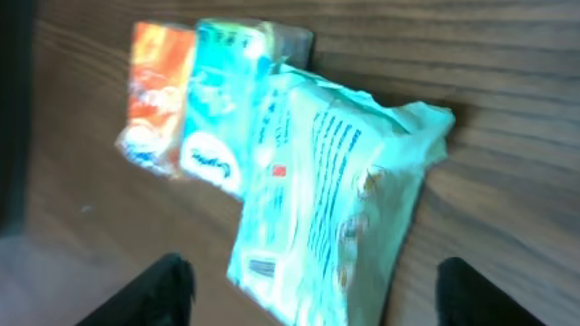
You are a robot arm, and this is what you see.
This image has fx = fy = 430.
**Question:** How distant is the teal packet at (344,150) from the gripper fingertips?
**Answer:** 4.6 cm

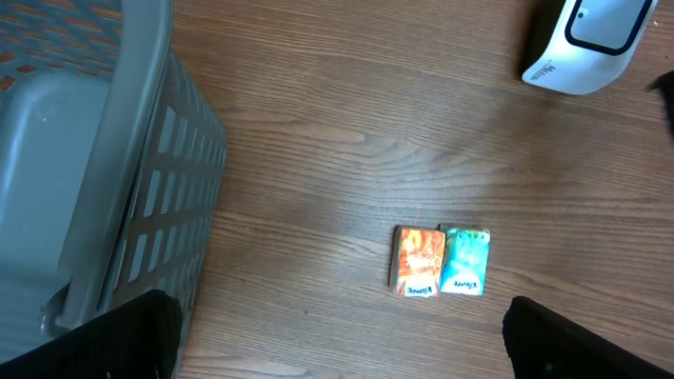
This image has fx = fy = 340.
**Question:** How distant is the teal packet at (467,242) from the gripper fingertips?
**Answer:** 31.7 cm

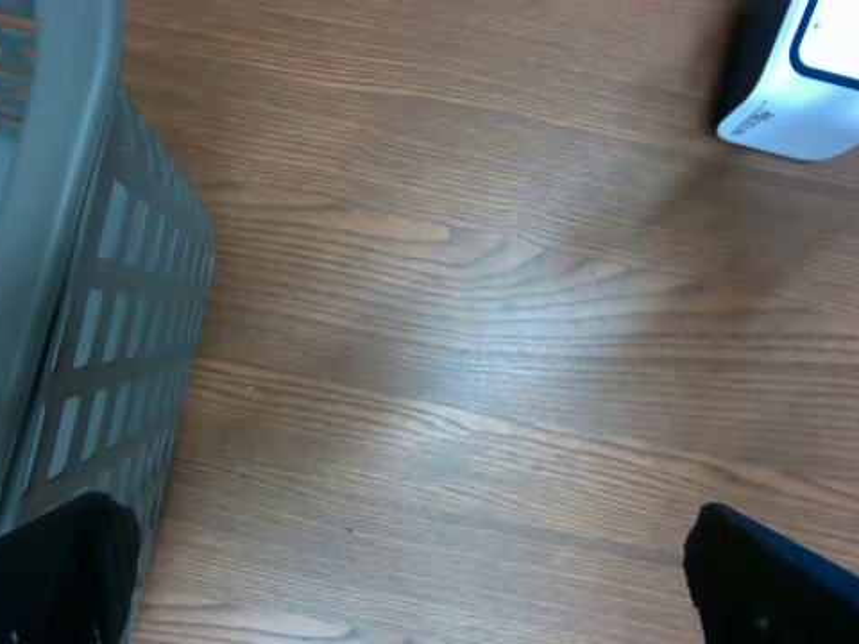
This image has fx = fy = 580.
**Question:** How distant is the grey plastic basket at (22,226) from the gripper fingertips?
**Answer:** 9.5 cm

